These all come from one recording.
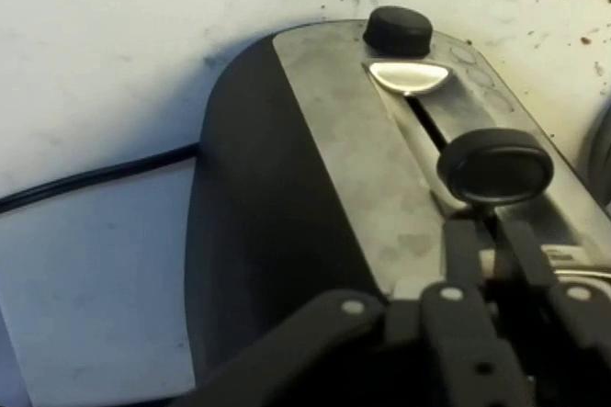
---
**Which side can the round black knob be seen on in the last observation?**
right

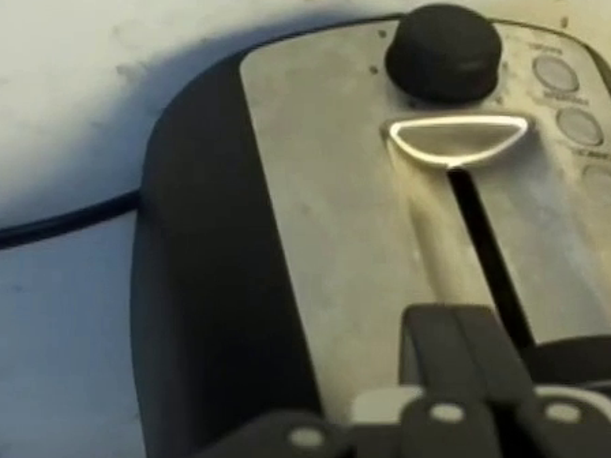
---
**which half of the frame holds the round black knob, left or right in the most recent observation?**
right

